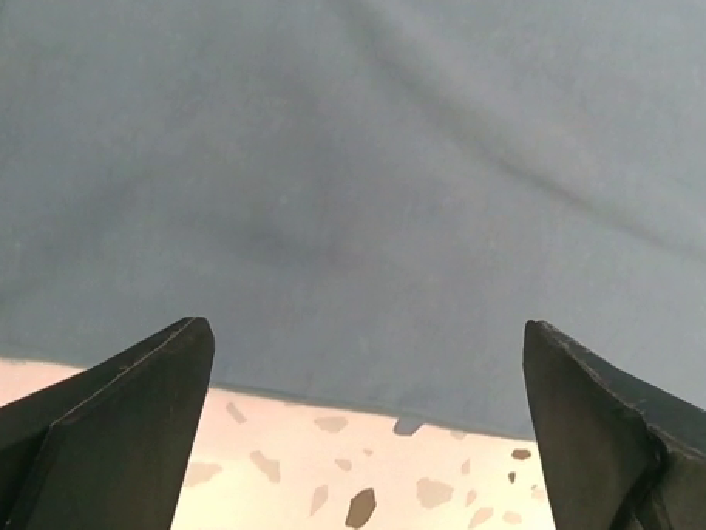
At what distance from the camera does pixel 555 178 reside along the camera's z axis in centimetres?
24.2

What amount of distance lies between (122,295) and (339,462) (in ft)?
0.368

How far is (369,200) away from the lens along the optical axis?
22.9cm

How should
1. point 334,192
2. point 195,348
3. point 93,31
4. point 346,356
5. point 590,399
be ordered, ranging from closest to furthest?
point 590,399 < point 195,348 < point 93,31 < point 334,192 < point 346,356

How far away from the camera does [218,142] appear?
0.695 ft

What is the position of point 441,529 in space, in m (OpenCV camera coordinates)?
(0.041, 0.122, 0.282)

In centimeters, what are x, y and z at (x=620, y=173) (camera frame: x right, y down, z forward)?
(11.4, -3.9, 24.7)

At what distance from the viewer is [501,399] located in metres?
0.268

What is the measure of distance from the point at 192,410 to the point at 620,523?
0.090 metres

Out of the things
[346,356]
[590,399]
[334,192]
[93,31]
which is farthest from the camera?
[346,356]

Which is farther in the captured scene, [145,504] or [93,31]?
[93,31]

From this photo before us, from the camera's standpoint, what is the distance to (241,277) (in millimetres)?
227

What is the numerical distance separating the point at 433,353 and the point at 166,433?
0.487ft

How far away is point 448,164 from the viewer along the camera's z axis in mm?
231

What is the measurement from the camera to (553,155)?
0.783 ft

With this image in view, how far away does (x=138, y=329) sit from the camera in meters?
0.224

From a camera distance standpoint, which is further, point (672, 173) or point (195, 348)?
point (672, 173)

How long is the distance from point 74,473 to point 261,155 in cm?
14.5

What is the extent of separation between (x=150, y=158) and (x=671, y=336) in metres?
0.242

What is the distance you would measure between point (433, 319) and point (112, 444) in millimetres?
165

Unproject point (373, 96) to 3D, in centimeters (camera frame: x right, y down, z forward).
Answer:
(0.7, -6.2, 21.8)

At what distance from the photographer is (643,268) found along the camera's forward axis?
0.264 meters
